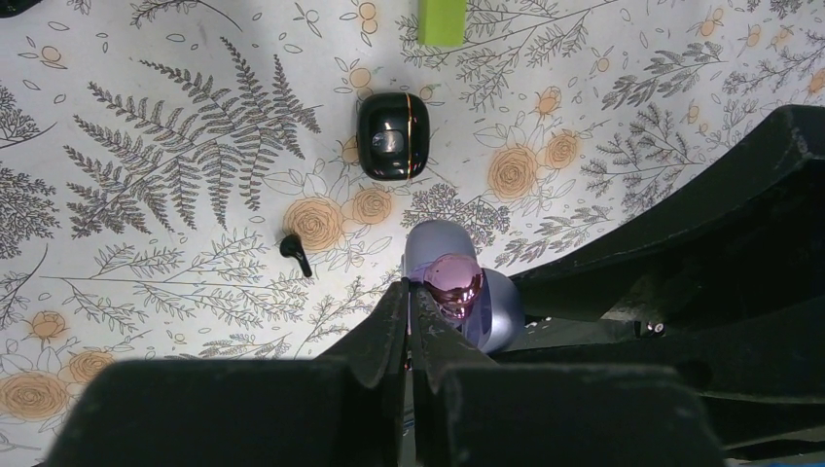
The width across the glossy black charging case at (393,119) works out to 4.3 centimetres.
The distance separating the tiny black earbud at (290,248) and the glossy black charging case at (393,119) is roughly 10.4 centimetres.
